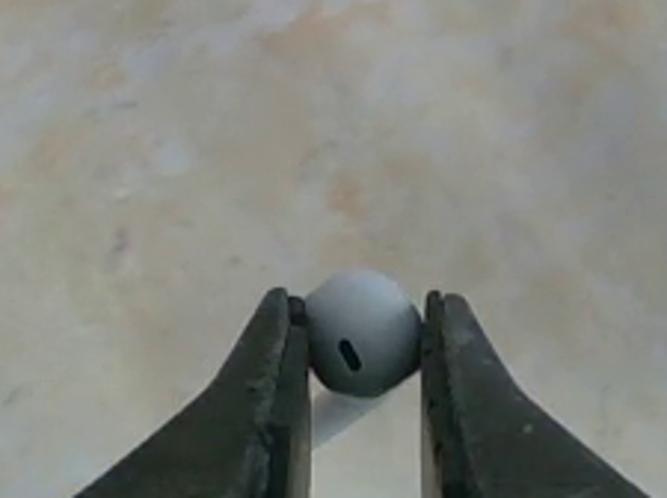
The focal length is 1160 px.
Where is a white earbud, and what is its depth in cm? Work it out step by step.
Position in the image: (366, 324)
Edges: (363, 271), (363, 395)
Size in the image = 395 − 271 = 124 px
True size ≈ 1.5 cm
Depth = focal length × true size ÷ size in the image = 1160 × 1.5 ÷ 124 = 14.0 cm
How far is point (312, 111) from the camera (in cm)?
34.4
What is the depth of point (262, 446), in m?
0.095
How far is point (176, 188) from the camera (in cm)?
31.7
